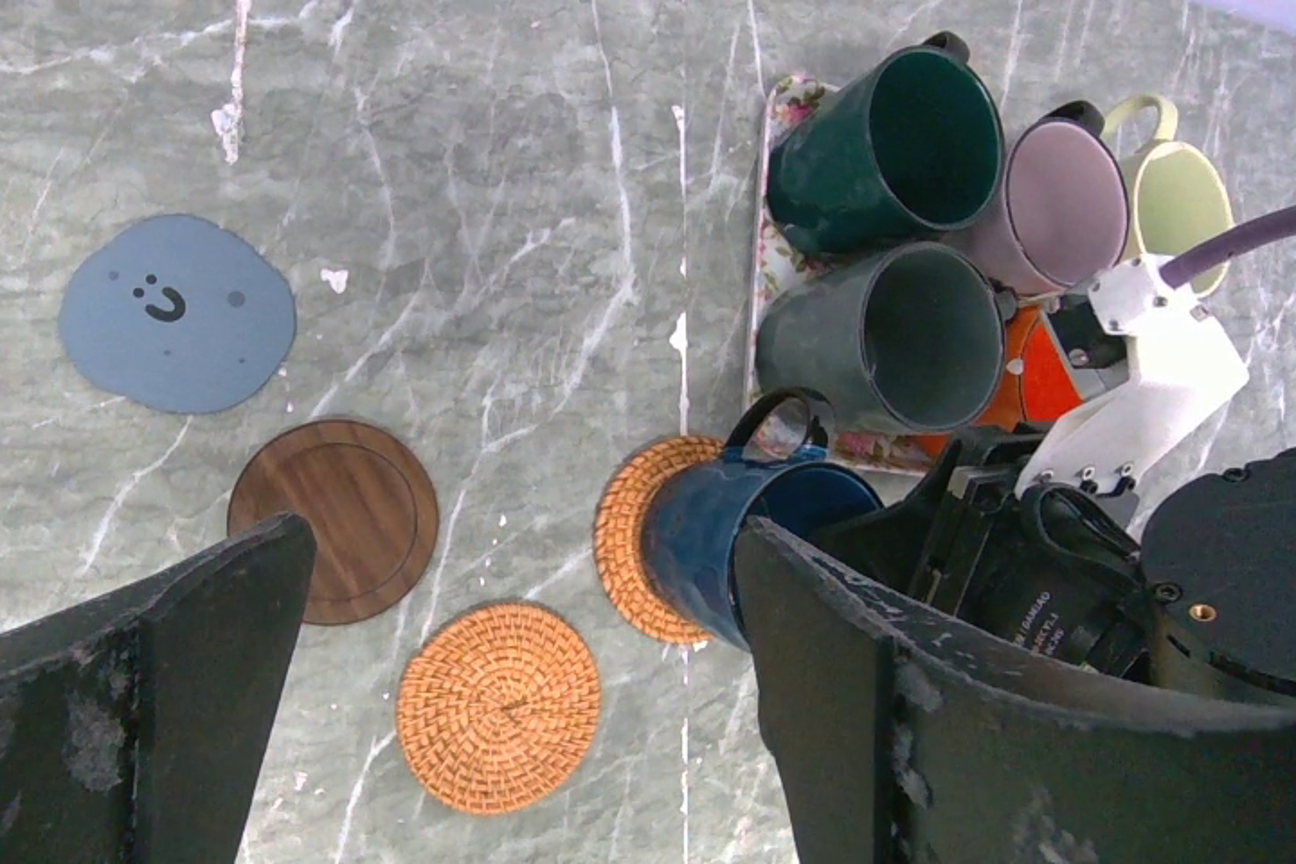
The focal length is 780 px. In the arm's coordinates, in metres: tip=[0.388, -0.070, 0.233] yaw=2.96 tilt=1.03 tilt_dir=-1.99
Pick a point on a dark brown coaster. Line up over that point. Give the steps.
Dark brown coaster: at (332, 472)
Where the gripper would land: (361, 519)
Offset right in the image ≈ -0.014 m
Offset up in the image ≈ 0.021 m
Image right, in the arm's axes = (cos(yaw), sin(yaw)) = (cos(2.96), sin(2.96)) = (-0.984, 0.181)
Image up, in the arm's axes = (-sin(yaw), cos(yaw)) = (-0.181, -0.984)
Move = offset right * image right + offset up * image up = -0.014 * (-0.984, 0.181) + 0.021 * (-0.181, -0.984) = (0.010, -0.023) m
Target = tip + move = (0.388, -0.070) + (0.010, -0.023) = (0.398, -0.093) m
Length of the move = sqrt(0.010^2 + (-0.023)^2) = 0.025 m
Lined up already (within 0.02 m)? 0.025 >= 0.02, so no
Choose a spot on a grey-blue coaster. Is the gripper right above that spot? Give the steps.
Grey-blue coaster: at (179, 319)
Where the gripper would land: (361, 519)
Offset right in the image ≈ -0.078 m
Offset up in the image ≈ 0.083 m
Image right, in the arm's axes = (cos(yaw), sin(yaw)) = (cos(2.96), sin(2.96)) = (-0.984, 0.181)
Image up, in the arm's axes = (-sin(yaw), cos(yaw)) = (-0.181, -0.984)
Move = offset right * image right + offset up * image up = -0.078 * (-0.984, 0.181) + 0.083 * (-0.181, -0.984) = (0.062, -0.096) m
Target = tip + move = (0.388, -0.070) + (0.062, -0.096) = (0.450, -0.166) m
Length of the move = sqrt(0.062^2 + (-0.096)^2) = 0.114 m
Lined up (within 0.02 m)? 0.114 >= 0.02, so no
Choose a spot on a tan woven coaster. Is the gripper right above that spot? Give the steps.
Tan woven coaster: at (497, 719)
Where the gripper would land: (361, 519)
Offset right in the image ≈ 0.066 m
Offset up in the image ≈ -0.093 m
Image right, in the arm's axes = (cos(yaw), sin(yaw)) = (cos(2.96), sin(2.96)) = (-0.984, 0.181)
Image up, in the arm's axes = (-sin(yaw), cos(yaw)) = (-0.181, -0.984)
Move = offset right * image right + offset up * image up = 0.066 * (-0.984, 0.181) + (-0.093) * (-0.181, -0.984) = (-0.048, 0.103) m
Target = tip + move = (0.388, -0.070) + (-0.048, 0.103) = (0.340, 0.033) m
Length of the move = sqrt((-0.048)^2 + 0.103^2) = 0.114 m
Lined up (within 0.02 m)? 0.114 >= 0.02, so no
